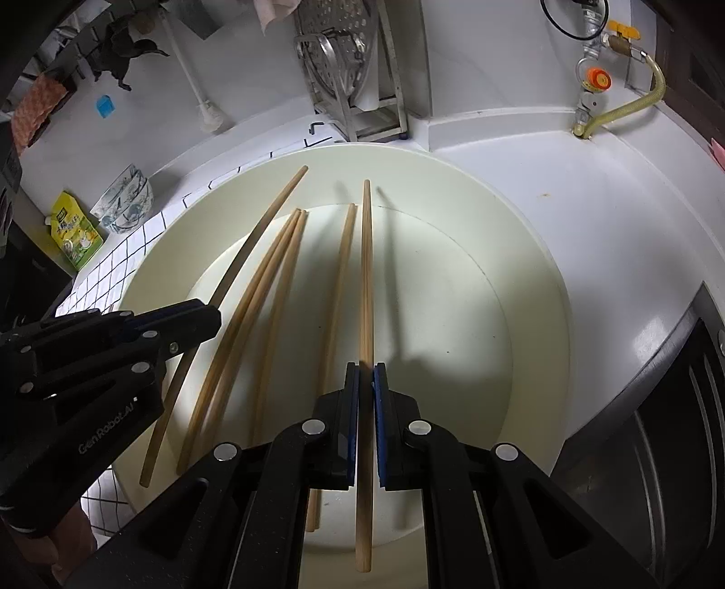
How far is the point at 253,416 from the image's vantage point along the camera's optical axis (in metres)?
0.157

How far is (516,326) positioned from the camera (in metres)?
0.144

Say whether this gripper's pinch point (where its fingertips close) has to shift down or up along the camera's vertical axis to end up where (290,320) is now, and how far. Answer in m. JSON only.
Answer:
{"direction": "up", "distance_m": 0.029}

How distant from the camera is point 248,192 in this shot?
0.691 feet

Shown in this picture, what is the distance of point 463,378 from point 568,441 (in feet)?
0.304

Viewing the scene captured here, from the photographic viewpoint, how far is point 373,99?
231mm

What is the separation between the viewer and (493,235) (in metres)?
0.152

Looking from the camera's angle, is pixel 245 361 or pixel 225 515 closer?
pixel 225 515

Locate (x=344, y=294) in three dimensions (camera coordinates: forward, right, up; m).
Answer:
(0.187, -0.013, 0.009)

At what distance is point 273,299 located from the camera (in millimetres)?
196

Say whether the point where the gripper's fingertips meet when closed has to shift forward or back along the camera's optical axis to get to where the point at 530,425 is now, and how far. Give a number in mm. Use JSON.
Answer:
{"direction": "back", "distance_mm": 25}

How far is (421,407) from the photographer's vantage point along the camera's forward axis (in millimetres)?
145

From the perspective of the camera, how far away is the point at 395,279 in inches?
7.35

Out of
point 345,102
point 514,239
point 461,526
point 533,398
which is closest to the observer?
point 461,526

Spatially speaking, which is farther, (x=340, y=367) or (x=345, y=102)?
(x=345, y=102)

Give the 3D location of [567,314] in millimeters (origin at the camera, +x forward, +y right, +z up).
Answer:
(97, 88, -2)

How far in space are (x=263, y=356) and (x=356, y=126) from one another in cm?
28.3

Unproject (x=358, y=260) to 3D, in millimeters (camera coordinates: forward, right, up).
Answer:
(199, -4, 35)

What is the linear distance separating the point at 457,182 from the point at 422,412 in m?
0.141

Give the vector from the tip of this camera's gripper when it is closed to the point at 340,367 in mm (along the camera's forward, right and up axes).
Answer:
(35, -15, 1)

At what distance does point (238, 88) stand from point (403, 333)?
503 mm

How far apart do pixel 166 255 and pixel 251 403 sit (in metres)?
0.144

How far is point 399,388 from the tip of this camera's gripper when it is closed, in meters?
0.031

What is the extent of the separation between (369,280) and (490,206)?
0.276ft

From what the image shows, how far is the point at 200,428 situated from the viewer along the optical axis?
156 mm

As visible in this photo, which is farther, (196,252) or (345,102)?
(345,102)

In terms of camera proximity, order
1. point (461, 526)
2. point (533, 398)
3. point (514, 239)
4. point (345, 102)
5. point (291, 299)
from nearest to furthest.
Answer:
point (461, 526) → point (533, 398) → point (514, 239) → point (291, 299) → point (345, 102)
